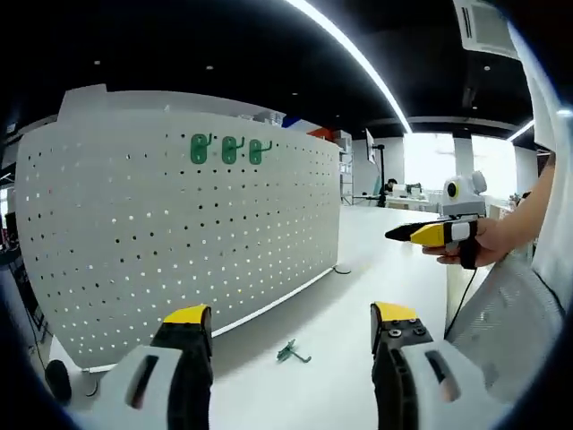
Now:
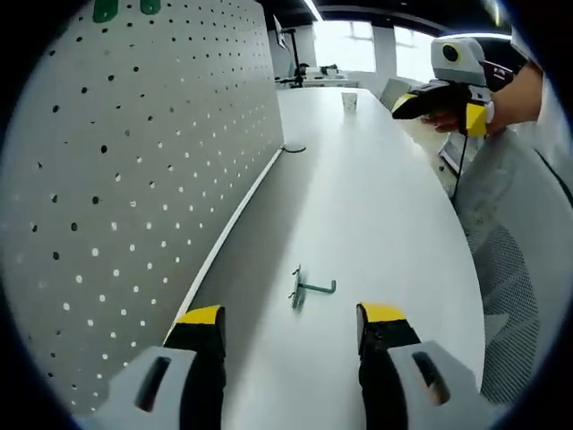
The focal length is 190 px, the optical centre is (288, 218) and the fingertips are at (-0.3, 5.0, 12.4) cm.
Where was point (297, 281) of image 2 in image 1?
[288, 346]
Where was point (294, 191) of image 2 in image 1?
[322, 301]
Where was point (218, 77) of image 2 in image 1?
[288, 200]
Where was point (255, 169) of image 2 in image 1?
[301, 279]
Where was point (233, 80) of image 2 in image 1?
[301, 203]
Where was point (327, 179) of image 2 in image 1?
[350, 299]
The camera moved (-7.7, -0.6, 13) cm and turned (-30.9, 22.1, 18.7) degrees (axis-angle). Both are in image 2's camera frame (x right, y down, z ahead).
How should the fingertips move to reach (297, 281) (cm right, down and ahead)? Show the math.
Match in image 1: (288, 346)
Lens distortion: too large to triangulate
Depth by eye ≈ 17.1 cm
Right of the camera ≈ 0.8 cm
Down from the camera ≈ 5.9 cm
From the fingertips = (right, down, depth) − fingertips = (0.8, 5.9, 17.1) − (-0.3, 5.0, 12.4) = (1.1, 0.9, 4.7) cm
If I closed now, would that point be between the fingertips? no
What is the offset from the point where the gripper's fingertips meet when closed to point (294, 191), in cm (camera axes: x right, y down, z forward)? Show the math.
Match in image 1: (322, 301)
Lens distortion: too large to triangulate
Depth by eye ≈ 30.7 cm
Right of the camera ≈ 0.8 cm
Down from the camera ≈ -4.5 cm
From the fingertips = (right, down, depth) − fingertips = (0.8, -4.5, 30.7) − (-0.3, 5.0, 12.4) = (1.1, -9.5, 18.3) cm
If I closed now, would that point be between the fingertips? no
